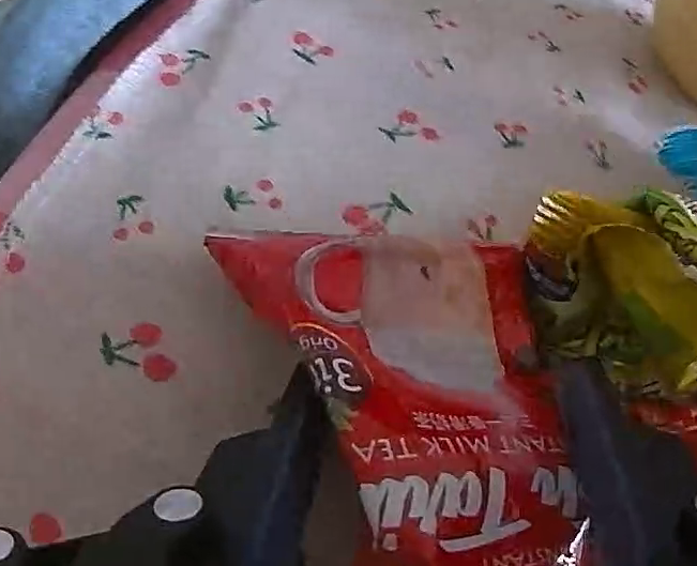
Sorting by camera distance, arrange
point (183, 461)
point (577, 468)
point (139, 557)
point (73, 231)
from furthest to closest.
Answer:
1. point (73, 231)
2. point (183, 461)
3. point (577, 468)
4. point (139, 557)

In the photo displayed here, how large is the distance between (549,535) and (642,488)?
18 millimetres

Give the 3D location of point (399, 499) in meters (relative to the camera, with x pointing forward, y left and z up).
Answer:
(0.095, -0.007, -0.032)

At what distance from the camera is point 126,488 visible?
4.58 inches

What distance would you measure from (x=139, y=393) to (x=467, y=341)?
0.065 m

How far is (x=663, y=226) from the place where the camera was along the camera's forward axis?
0.382 feet

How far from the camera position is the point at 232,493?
0.285 feet

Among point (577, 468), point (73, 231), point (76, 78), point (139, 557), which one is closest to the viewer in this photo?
point (139, 557)

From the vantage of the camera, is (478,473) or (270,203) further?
(270,203)

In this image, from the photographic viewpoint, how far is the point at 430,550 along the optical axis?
3.53 inches

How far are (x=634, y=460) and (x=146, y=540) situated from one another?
0.068 m

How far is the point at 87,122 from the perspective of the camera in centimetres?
16.0

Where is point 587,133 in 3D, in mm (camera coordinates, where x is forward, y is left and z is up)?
(195, -76, 47)

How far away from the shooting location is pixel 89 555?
3.04 inches

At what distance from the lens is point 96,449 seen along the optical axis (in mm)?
119

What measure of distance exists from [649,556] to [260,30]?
0.178 meters

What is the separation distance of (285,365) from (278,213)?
40 millimetres

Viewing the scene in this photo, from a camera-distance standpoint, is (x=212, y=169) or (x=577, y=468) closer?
(x=577, y=468)

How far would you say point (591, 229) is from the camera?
0.123 m

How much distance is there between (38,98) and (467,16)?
0.148 meters

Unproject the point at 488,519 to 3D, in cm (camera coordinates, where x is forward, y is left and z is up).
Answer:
(9.3, -2.0, -3.6)

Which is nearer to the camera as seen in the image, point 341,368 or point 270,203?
point 341,368

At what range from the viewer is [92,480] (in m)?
0.116
